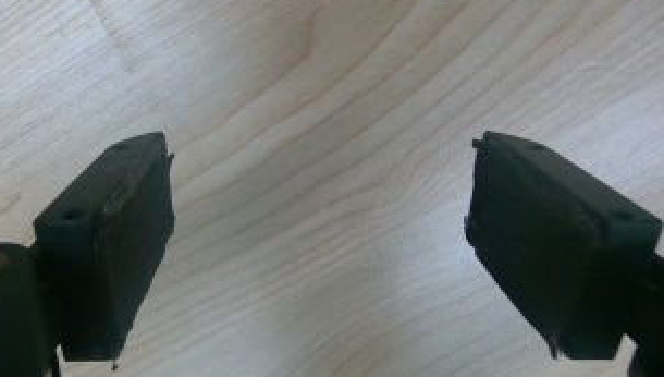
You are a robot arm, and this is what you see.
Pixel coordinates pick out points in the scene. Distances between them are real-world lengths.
The distance of pixel (x=212, y=155) from pixel (x=390, y=96) is about 7 cm.
From where the picture was taken, pixel (x=434, y=55) is about 18 cm away.
From the viewpoint of this photo, pixel (x=427, y=101) is 18 cm away.
Pixel (x=292, y=358) and pixel (x=434, y=55) sit about 12 cm from each other.
Going straight from pixel (x=427, y=101) to pixel (x=652, y=5) covers 9 cm.
In this image, the depth of pixel (x=652, y=5) is roughly 18 cm.
In this image, the depth of pixel (x=390, y=96) is roughly 18 cm.
